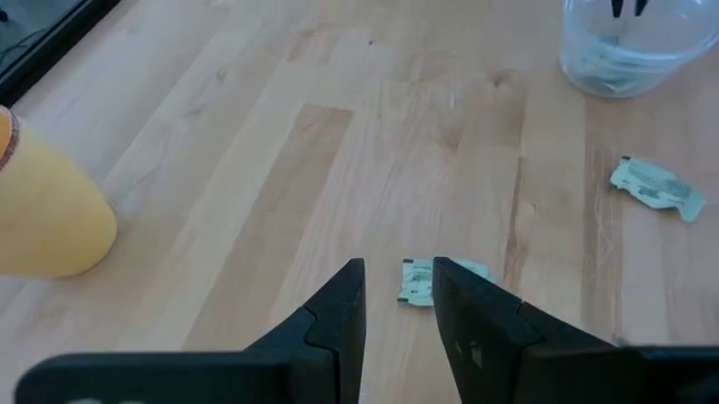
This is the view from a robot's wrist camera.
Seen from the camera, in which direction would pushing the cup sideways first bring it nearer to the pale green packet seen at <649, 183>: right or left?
Right.
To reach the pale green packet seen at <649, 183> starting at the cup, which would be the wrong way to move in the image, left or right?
Left.
